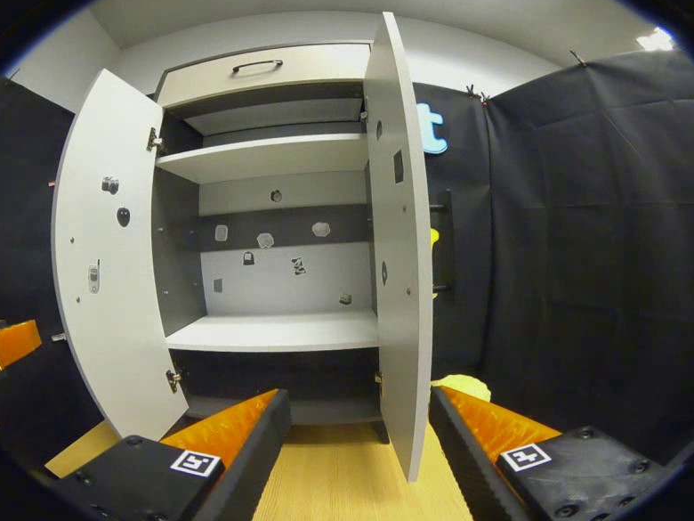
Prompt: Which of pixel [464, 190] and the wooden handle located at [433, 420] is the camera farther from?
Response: I can't see the wooden handle here.

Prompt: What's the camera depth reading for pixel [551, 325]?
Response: That's 798 millimetres.

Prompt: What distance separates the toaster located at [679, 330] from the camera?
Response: The camera can't see the toaster from here.

